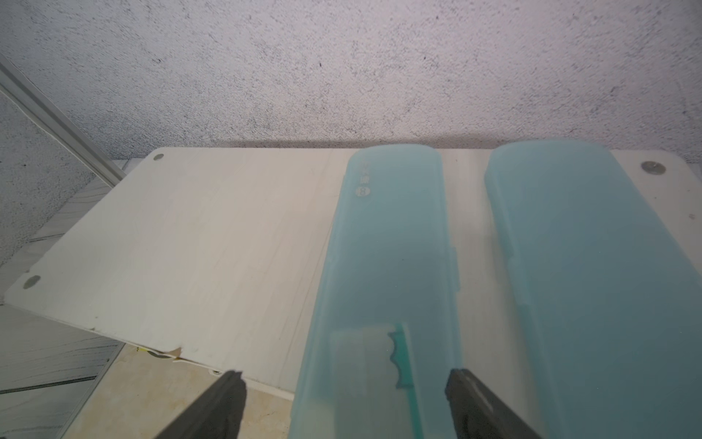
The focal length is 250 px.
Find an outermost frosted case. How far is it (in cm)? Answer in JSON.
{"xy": [384, 346], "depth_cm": 12.3}
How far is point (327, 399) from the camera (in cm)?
11.5
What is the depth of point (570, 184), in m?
0.154
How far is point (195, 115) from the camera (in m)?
0.400
